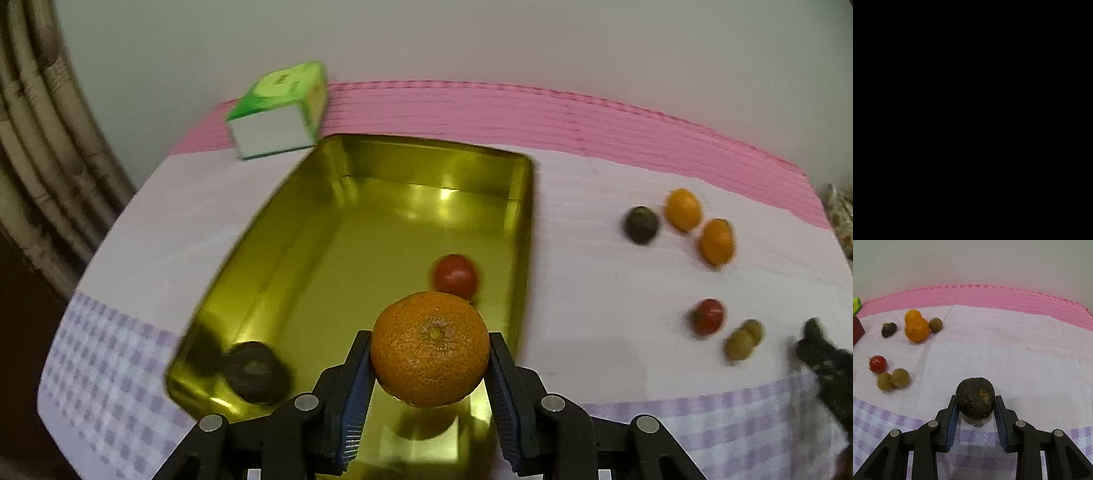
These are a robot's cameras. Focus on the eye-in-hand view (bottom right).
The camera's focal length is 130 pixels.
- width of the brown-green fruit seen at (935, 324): 2.4 centimetres
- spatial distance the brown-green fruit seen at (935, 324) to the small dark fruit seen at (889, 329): 10.0 centimetres
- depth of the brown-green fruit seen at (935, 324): 19.8 centimetres
